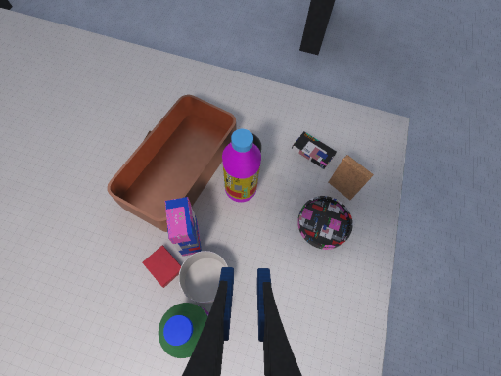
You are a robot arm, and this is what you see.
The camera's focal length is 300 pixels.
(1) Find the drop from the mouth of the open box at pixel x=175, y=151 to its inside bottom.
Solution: About 5.3 centimeters
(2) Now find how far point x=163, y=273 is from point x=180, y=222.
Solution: About 11.9 centimeters
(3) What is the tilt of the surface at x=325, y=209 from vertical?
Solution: About 90°
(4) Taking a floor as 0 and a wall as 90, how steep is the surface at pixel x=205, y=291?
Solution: About 0°
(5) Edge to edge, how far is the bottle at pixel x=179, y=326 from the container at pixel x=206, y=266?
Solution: About 0.5 centimeters
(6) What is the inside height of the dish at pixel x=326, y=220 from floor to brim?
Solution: About 1.4 centimeters
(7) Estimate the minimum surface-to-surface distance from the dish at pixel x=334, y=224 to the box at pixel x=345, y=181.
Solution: About 2.4 centimeters
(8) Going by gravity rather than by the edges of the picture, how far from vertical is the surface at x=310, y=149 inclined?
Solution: About 89°
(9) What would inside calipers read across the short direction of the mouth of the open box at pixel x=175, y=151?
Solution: About 11.1 centimeters
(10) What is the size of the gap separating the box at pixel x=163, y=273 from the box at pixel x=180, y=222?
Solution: About 1.2 centimeters
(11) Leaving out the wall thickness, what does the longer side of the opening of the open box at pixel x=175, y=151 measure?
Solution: About 22.8 centimeters
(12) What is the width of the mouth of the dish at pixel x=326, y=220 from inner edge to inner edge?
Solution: About 8.5 centimeters
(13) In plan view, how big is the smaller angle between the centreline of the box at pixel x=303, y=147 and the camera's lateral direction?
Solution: About 37°
